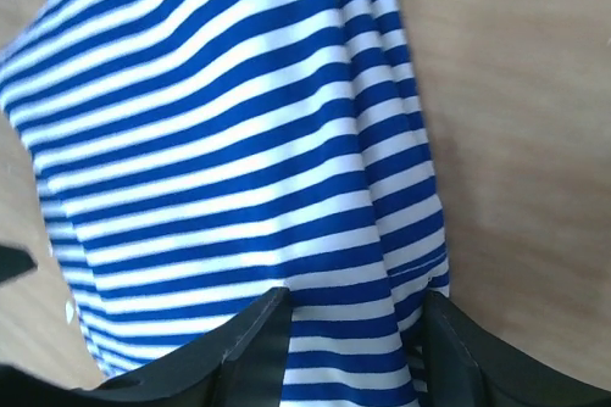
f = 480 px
side shift to align with the cloth at (211,105)	Left: 4.5 centimeters
TCP approach offset of the cloth at (211,105)	4.7 centimeters
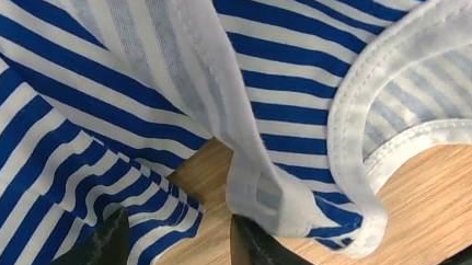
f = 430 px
side shift to align with the cloth at (43,56)	Left: 3.9 centimeters
TCP approach offset of the cloth at (43,56)	2.2 centimeters
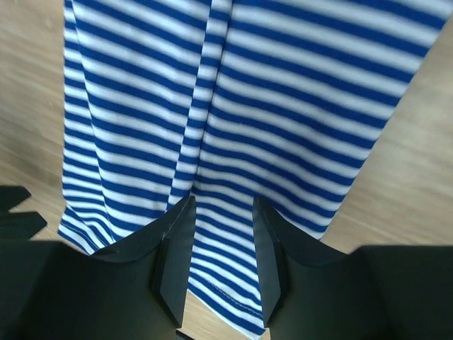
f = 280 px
side shift to align with the cloth at (224,102)	Right: 0.1 centimeters
TCP approach offset of the cloth at (224,102)	2.8 centimeters
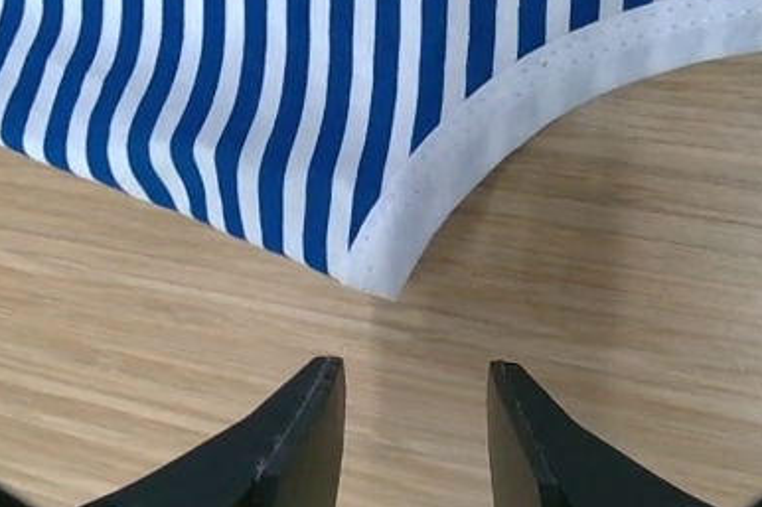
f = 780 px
side shift to align with the cloth at (279,26)	Left: 2.8 centimeters
TCP approach offset of the cloth at (279,26)	6.2 centimeters
